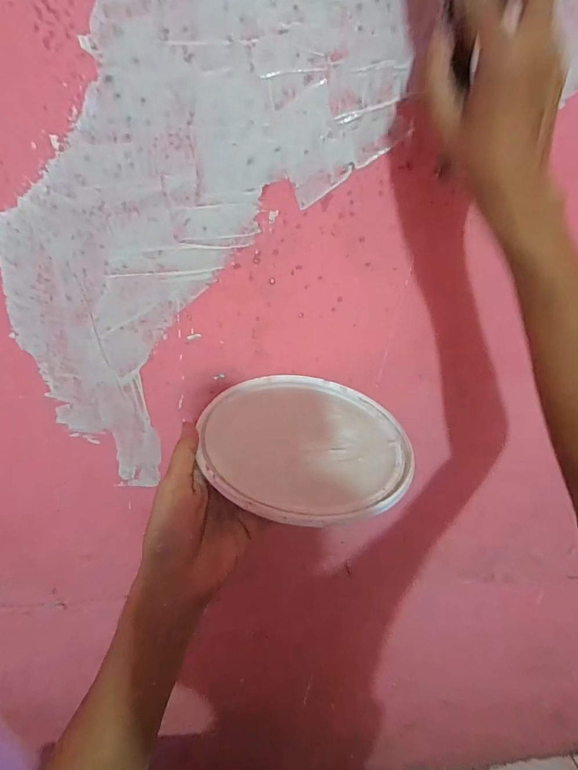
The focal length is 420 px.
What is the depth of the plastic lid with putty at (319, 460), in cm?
35.3
